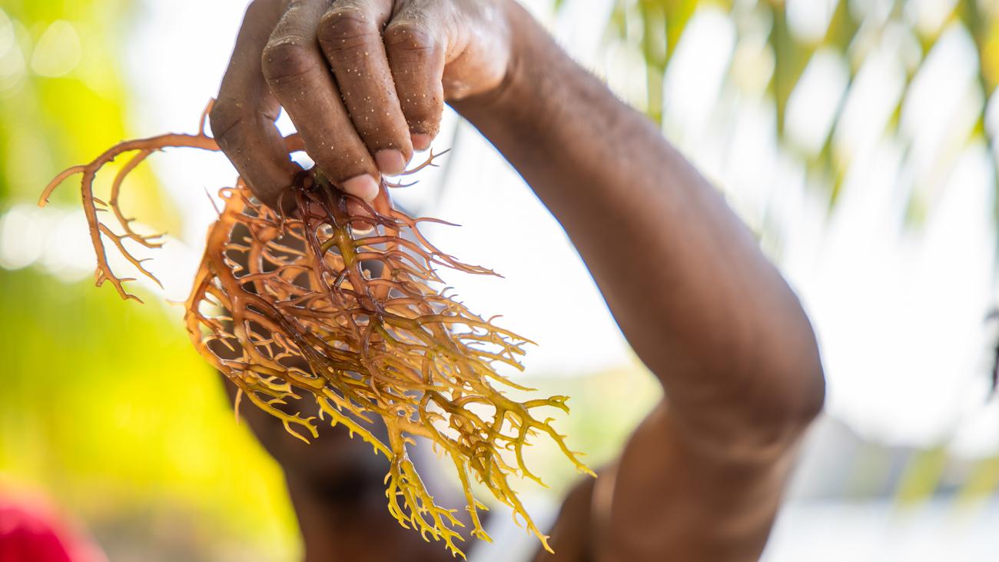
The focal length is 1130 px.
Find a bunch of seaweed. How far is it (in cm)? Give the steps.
Position in the image: (346, 329)
Edge pixels: (103, 153), (590, 473)
Size in pixels = sqrt((590 - 103)^2 + (473 - 153)^2) = 583 px
Actual size: about 20.0 cm
Distance = focal length * actual size / size in pixels = 1130 * 20.0 / 583 = 38.8 cm
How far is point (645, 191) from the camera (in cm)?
45.6
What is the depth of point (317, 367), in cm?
38.3
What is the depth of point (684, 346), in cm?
46.6
